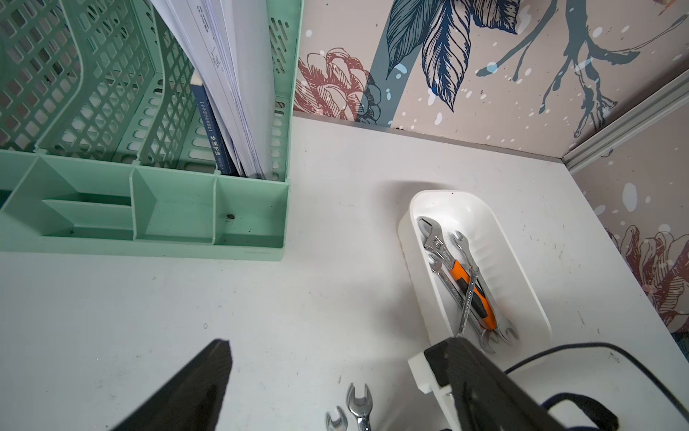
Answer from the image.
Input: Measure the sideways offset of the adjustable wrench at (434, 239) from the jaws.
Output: Close to 0.164 metres to the right.
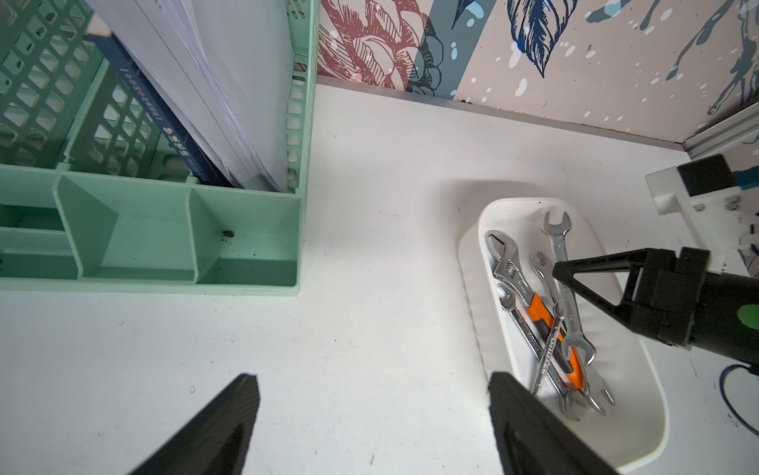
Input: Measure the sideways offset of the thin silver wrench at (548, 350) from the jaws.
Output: Close to 0.200 metres to the right.
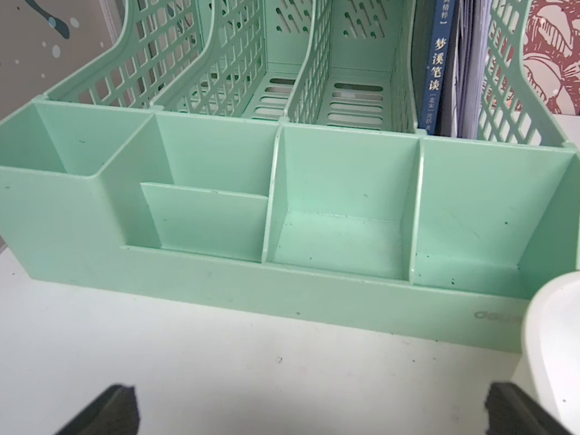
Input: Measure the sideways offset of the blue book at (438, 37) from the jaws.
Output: Close to 0.064 metres to the right.
